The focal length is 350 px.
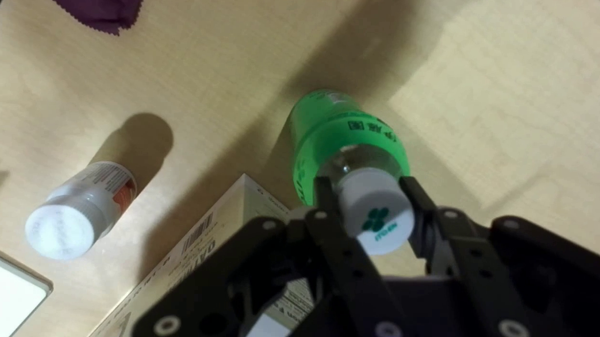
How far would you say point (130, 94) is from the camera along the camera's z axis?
1.029 feet

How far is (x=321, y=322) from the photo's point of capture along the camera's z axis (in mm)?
82

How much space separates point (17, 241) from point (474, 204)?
18.49 inches

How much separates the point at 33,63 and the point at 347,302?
1.123 ft

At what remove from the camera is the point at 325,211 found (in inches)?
5.12

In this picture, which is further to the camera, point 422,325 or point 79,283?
point 79,283

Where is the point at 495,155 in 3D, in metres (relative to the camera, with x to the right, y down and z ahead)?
(0.207, -0.014, 0.371)

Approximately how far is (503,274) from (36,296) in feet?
1.407

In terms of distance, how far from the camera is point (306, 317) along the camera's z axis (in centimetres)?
8.5

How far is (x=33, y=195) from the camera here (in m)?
0.332

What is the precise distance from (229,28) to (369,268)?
0.272 metres

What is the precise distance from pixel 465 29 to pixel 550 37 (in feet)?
0.290

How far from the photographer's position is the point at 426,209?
0.455 ft

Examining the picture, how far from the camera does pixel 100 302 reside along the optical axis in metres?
0.374

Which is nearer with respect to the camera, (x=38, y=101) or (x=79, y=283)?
(x=38, y=101)

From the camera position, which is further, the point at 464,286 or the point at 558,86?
the point at 558,86

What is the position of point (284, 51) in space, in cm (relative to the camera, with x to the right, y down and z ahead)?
(-1.4, -10.5, 31.6)

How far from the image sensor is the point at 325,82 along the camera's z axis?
1.078 feet

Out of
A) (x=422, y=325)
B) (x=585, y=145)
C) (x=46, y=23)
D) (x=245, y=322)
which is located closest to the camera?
(x=422, y=325)

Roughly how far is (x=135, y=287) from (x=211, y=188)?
140 millimetres

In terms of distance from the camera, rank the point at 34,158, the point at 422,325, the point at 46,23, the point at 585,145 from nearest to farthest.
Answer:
1. the point at 422,325
2. the point at 46,23
3. the point at 34,158
4. the point at 585,145

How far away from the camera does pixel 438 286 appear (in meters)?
0.093

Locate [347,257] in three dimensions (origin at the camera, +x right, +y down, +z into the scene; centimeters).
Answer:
(1.3, 2.4, 9.5)
